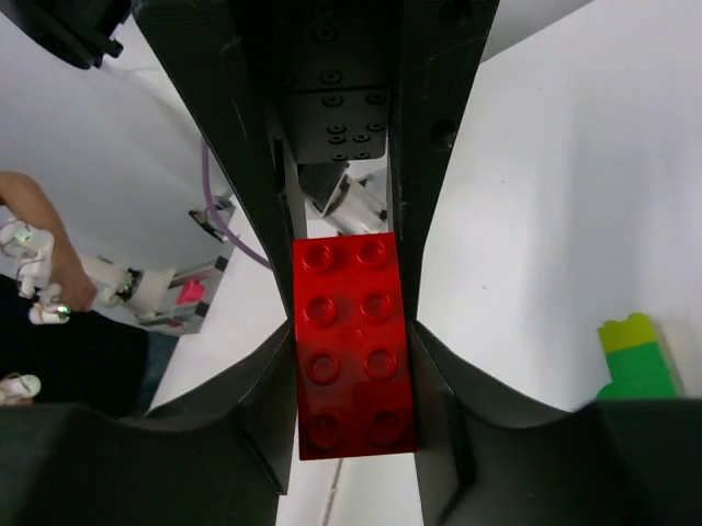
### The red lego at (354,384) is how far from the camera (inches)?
4.7 in

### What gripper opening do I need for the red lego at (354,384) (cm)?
3.1 cm

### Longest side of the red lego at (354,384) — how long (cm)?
6.3 cm

